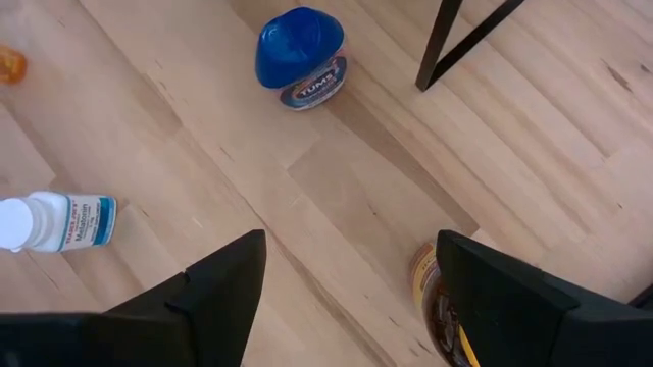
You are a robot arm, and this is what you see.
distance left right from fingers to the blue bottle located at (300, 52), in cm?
Left 2.7 centimeters
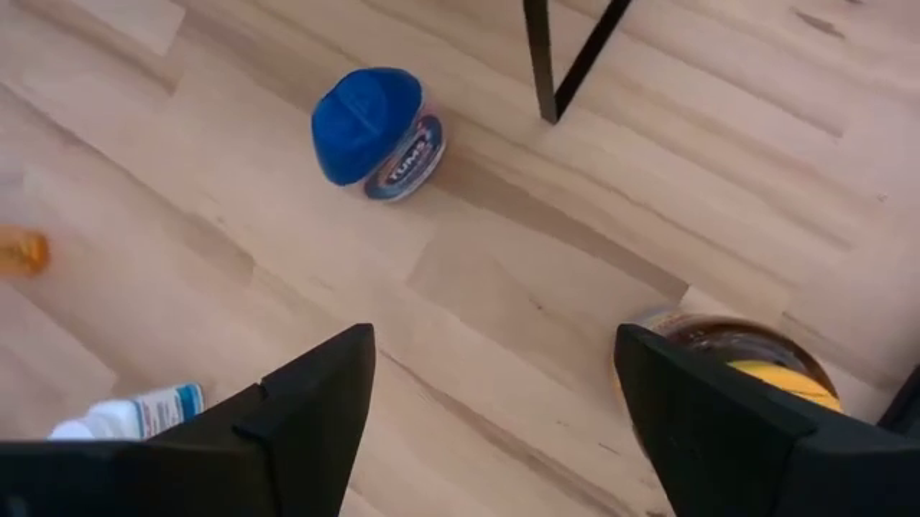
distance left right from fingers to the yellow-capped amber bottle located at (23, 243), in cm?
Left 35.9 centimeters
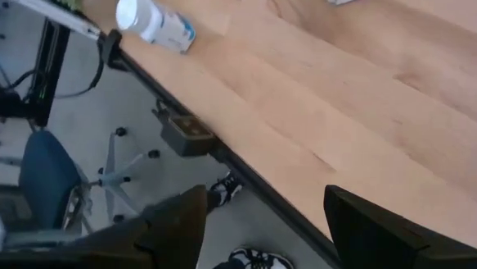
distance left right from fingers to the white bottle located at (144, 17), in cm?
Left 12.0 centimeters
